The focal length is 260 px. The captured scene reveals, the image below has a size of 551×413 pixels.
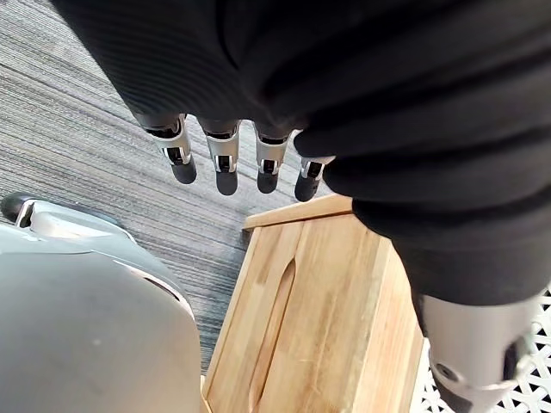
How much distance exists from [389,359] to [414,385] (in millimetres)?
31

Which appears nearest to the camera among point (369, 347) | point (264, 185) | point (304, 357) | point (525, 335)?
point (525, 335)

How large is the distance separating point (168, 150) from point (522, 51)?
149 mm

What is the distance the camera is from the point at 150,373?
105 mm

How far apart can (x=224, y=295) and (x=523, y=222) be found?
0.65 m

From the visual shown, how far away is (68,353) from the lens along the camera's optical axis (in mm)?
85

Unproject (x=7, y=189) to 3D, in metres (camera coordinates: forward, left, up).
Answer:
(0.474, 0.506, 0.049)

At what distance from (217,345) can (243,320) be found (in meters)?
0.13

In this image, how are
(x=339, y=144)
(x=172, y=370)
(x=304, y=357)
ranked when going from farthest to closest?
(x=304, y=357) → (x=172, y=370) → (x=339, y=144)

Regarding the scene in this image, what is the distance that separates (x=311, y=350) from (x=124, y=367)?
24.2cm

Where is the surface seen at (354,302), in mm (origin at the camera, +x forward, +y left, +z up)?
(267, -73, -88)

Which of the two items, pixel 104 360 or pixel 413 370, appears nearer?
pixel 104 360

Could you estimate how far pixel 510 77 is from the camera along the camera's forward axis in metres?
0.04

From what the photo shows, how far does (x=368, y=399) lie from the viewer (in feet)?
0.76

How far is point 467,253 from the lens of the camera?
70mm

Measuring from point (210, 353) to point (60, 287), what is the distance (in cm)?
62.3

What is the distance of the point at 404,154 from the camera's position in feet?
0.19

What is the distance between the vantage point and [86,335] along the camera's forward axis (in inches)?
3.64

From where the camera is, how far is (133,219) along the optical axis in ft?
1.85

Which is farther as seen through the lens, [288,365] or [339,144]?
[288,365]

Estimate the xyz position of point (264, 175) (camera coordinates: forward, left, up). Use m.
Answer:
(0.184, 0.013, 0.029)

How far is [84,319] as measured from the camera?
0.311ft
